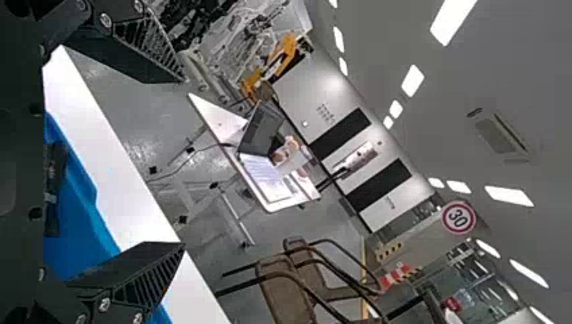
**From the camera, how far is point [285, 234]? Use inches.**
About 128.8 inches.

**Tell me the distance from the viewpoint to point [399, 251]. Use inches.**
Somewhere near 293.7 inches.

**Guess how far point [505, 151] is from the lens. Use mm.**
That's 3734 millimeters.

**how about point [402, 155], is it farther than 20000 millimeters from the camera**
No.

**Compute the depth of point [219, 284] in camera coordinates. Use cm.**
Somewhere near 173.5 centimeters.

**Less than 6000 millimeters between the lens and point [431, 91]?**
Yes.

